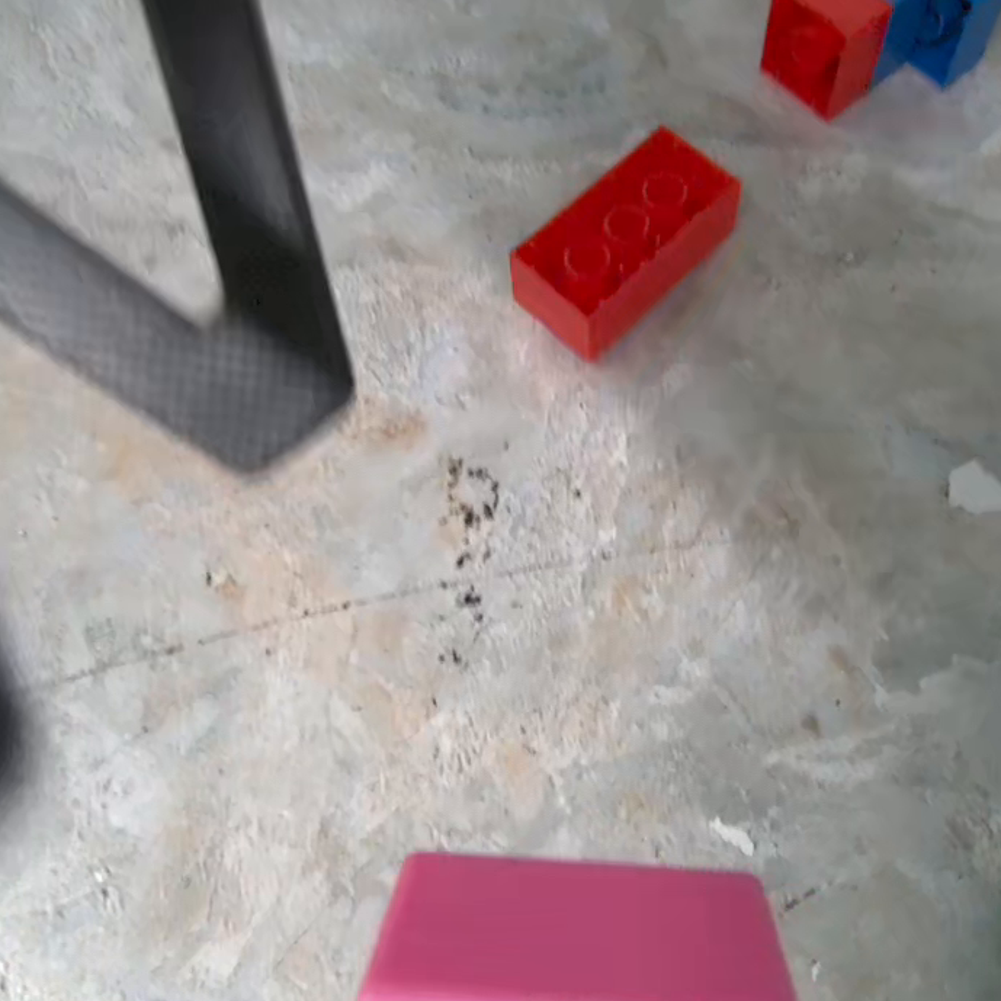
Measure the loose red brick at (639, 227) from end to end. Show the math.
Physical size ~ 7.2 cm
Opposite edges: (540, 321), (711, 159)
Apparent size = sqrt((711 - 540)**2 + (321 - 159)**2) = 236 px
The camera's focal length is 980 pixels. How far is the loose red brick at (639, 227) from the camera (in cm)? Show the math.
Distance = focal length * physical size / apparent size = 980 * 7.2 / 236 = 29.9 cm
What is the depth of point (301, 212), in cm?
9.4
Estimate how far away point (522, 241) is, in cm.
30.4
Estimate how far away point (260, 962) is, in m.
0.219
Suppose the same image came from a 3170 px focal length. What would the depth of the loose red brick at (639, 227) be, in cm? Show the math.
Distance = focal length * physical size / apparent size = 3170 * 7.2 / 236 = 96.7 cm
